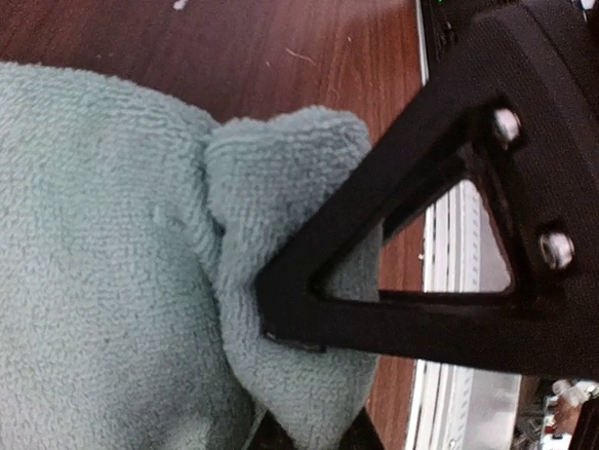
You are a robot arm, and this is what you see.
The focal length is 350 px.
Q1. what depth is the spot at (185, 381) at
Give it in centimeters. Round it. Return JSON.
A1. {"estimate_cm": 8}

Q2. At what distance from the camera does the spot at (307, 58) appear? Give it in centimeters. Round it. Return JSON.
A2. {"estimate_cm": 14}

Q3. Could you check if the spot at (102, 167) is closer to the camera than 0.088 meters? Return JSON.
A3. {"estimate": true}

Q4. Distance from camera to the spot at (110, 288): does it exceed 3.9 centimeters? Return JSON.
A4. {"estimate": true}

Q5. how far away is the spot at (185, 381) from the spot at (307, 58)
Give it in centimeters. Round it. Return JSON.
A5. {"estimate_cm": 13}

